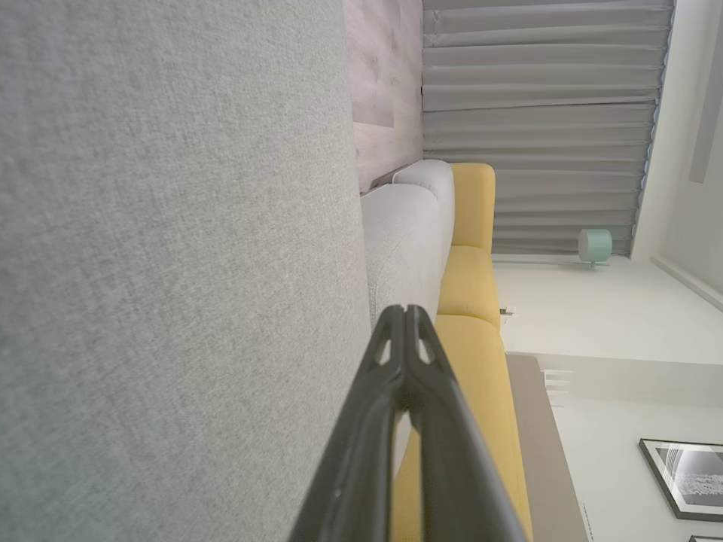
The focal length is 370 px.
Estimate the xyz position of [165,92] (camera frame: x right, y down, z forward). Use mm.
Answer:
(-69, -63, 139)

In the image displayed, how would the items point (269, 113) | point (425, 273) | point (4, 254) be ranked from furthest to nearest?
point (425, 273) → point (269, 113) → point (4, 254)

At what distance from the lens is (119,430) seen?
123mm

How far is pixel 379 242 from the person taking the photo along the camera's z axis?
30.12 inches

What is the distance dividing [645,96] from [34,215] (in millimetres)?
3834

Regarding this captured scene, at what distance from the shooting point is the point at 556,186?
3.188m

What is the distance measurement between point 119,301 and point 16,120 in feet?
0.179

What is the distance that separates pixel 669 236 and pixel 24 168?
12.693ft

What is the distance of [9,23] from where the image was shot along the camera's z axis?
9.5 cm

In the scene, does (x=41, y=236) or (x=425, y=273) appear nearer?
(x=41, y=236)

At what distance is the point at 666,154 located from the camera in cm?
271.4

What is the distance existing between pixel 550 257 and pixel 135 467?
12.131 ft

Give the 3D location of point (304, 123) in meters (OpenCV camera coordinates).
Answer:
(-0.035, -0.094, 0.241)

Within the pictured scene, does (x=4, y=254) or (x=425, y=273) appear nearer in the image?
(x=4, y=254)

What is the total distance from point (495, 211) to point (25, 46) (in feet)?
11.912

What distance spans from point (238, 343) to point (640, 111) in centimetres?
376.8

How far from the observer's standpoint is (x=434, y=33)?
122.59 inches

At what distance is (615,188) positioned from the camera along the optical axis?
3.034 m

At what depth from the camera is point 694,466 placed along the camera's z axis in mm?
1286

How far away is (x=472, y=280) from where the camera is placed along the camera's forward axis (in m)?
2.079

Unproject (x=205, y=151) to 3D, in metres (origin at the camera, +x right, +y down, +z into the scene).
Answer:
(-0.062, -0.048, 0.157)

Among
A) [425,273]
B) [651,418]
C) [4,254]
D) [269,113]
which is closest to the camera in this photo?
[4,254]

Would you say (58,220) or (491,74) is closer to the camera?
(58,220)
